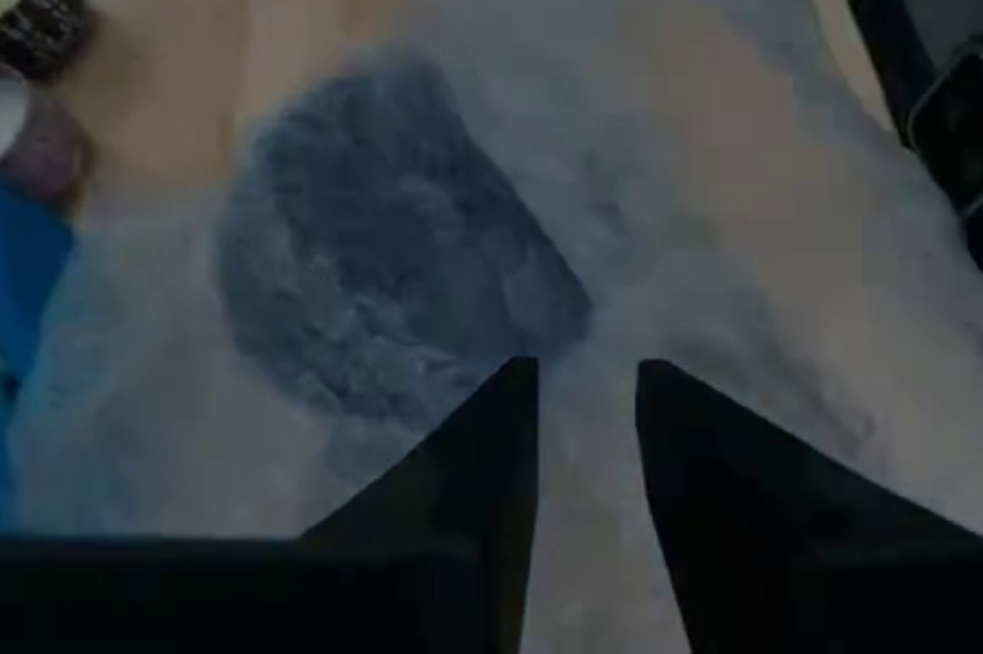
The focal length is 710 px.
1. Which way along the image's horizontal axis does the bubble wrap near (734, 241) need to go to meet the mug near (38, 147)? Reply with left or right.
Left
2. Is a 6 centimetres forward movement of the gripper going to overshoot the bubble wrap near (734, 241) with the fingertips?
No
